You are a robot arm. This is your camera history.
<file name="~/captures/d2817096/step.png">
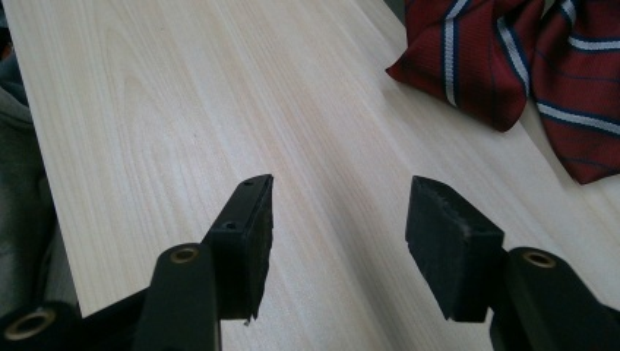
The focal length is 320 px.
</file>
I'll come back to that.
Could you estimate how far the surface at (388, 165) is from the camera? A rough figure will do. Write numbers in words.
sixteen centimetres
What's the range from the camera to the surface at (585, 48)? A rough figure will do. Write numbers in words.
fifteen centimetres
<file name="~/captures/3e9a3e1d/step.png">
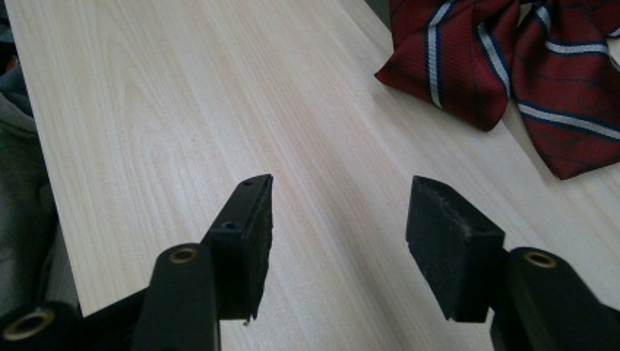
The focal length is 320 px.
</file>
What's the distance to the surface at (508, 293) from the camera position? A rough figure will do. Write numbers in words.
seven centimetres
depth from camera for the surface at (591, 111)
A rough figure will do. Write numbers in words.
fifteen centimetres
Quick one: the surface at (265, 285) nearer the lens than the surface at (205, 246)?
no
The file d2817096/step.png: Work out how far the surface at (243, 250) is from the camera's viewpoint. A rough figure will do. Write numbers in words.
seven centimetres
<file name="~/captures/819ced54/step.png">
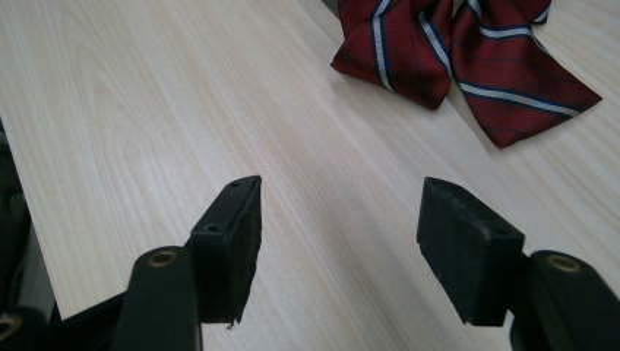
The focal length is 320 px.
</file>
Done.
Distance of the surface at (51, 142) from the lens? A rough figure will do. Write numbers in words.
twenty-one centimetres
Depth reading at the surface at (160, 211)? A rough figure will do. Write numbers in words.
nineteen centimetres
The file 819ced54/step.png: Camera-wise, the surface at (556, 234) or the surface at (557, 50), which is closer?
the surface at (556, 234)
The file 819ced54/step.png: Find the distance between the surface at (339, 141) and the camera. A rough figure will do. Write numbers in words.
eighteen centimetres
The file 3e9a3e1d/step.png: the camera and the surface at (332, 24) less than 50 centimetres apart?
yes
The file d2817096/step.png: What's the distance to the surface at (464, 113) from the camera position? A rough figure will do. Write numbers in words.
sixteen centimetres
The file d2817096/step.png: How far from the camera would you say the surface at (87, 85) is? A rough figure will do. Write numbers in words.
twenty-one centimetres
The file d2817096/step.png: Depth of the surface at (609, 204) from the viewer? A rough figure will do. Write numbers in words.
fourteen centimetres
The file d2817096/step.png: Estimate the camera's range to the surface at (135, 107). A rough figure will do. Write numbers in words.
twenty centimetres
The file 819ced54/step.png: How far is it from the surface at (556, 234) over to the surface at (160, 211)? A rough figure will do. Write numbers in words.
twenty-one centimetres
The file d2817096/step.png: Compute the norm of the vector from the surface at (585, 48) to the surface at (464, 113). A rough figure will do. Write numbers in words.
six centimetres
